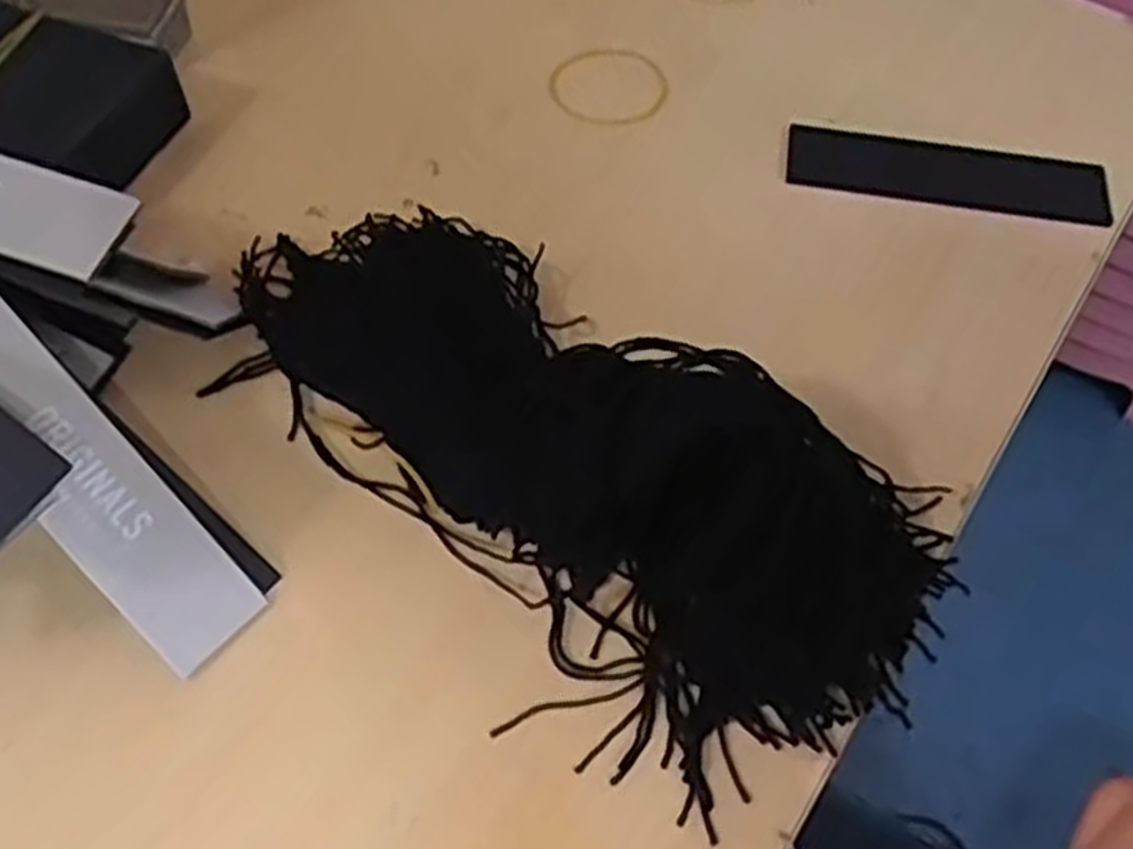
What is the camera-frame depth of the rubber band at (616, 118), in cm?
46.5
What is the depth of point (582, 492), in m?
0.302
